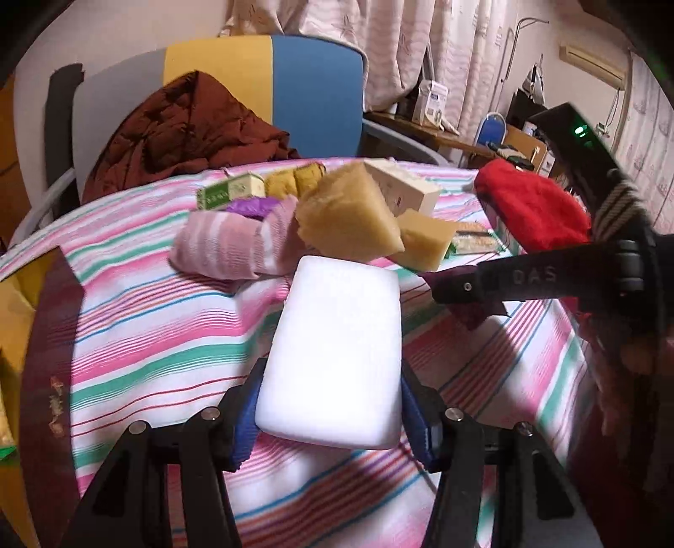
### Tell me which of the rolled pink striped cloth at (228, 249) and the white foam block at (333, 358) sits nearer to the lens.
The white foam block.

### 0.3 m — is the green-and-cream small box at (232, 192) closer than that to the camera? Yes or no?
Yes.

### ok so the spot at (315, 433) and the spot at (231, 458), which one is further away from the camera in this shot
The spot at (315, 433).

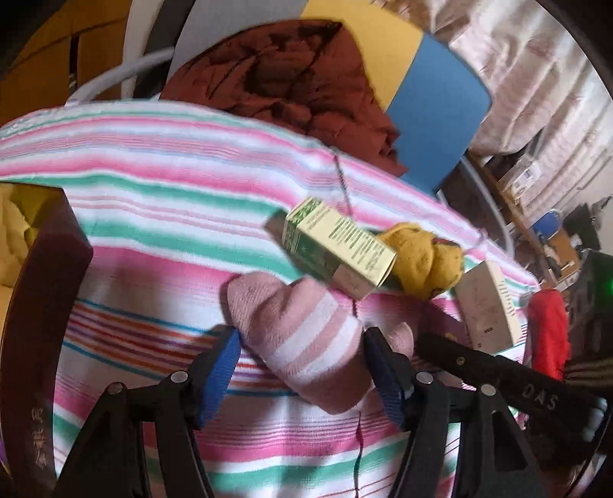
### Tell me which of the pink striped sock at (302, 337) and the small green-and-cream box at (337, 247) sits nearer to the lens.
The pink striped sock.

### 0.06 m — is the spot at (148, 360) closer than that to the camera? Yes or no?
No.

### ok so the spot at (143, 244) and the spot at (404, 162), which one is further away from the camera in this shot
The spot at (404, 162).

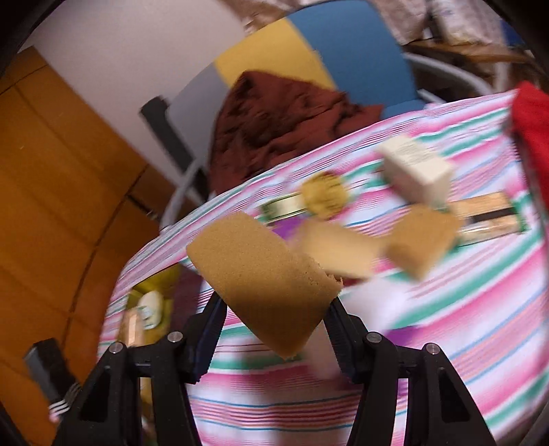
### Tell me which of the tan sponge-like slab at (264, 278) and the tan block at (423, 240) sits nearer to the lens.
The tan sponge-like slab.

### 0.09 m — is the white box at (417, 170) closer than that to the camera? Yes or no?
No.

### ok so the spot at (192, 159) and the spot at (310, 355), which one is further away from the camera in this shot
The spot at (192, 159).

